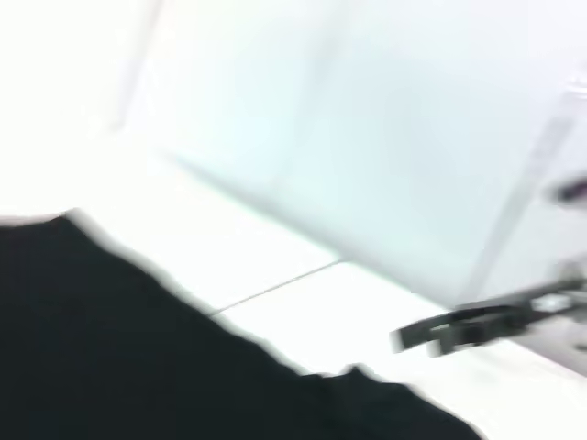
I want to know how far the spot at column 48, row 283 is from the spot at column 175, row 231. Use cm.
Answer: 25.2 centimeters
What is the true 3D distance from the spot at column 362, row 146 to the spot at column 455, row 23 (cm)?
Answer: 22.3 centimeters
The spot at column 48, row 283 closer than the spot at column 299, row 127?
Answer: Yes
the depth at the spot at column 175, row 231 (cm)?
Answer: 79.2 centimeters
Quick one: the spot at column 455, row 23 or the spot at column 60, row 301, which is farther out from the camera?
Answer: The spot at column 455, row 23
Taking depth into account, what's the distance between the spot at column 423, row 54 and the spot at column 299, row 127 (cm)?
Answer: 23.1 centimeters
